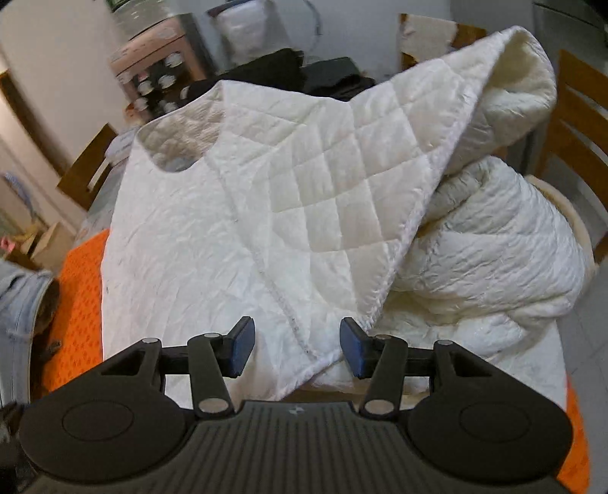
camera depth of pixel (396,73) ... 37.9 inches
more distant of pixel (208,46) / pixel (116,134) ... pixel (116,134)
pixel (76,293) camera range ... 16.7 inches
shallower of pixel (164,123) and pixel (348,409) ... pixel (348,409)
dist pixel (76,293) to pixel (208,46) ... 35.3 inches
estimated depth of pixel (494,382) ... 2.2 inches
